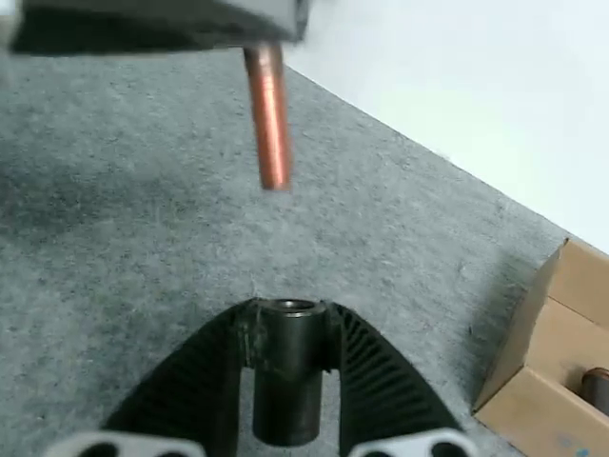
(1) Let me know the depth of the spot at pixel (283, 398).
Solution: roughly 114mm
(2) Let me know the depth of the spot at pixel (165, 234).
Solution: roughly 278mm
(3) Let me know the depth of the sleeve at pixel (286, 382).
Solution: roughly 114mm
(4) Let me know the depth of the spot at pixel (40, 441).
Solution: roughly 174mm
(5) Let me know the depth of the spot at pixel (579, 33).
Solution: roughly 363mm
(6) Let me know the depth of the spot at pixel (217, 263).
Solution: roughly 271mm
